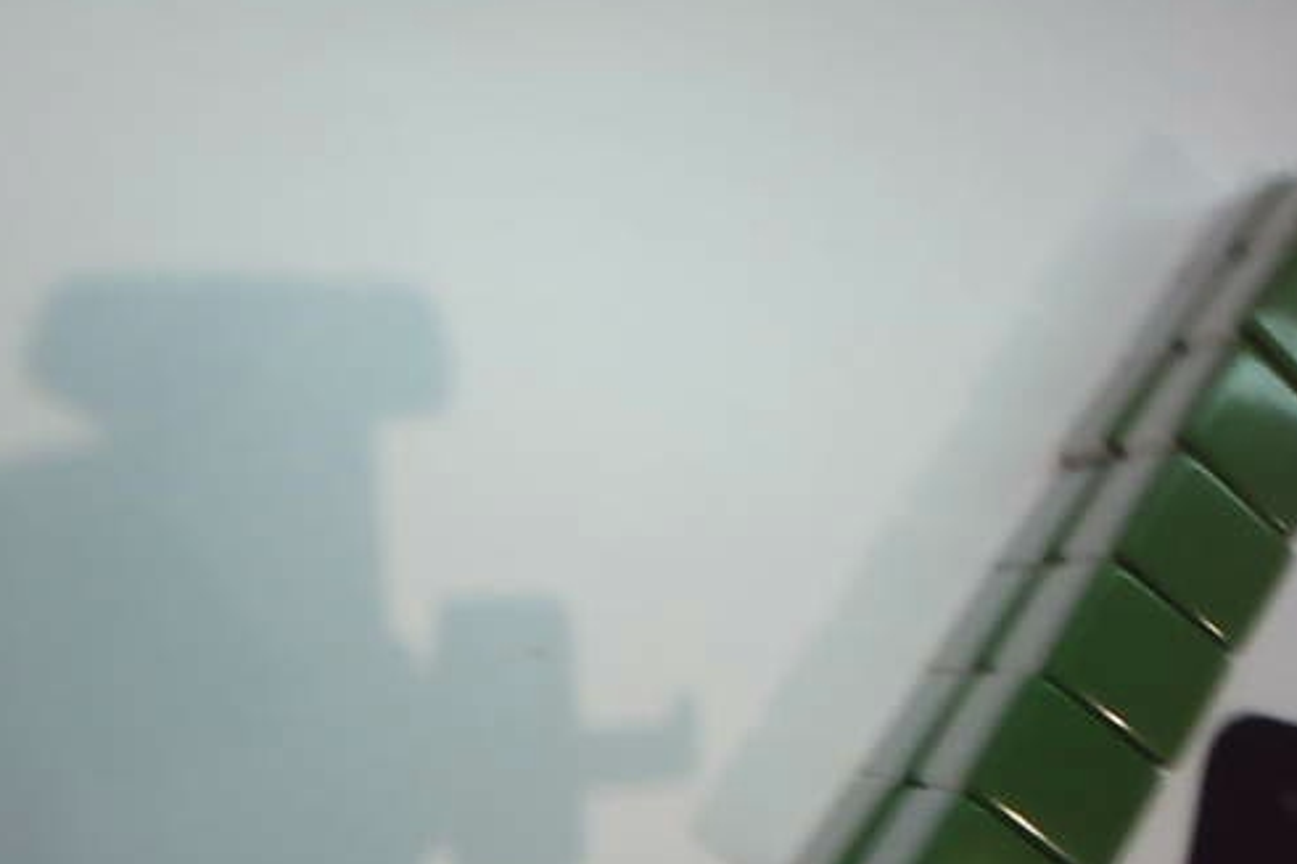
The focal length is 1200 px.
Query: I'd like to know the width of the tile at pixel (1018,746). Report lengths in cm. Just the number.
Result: 3.2
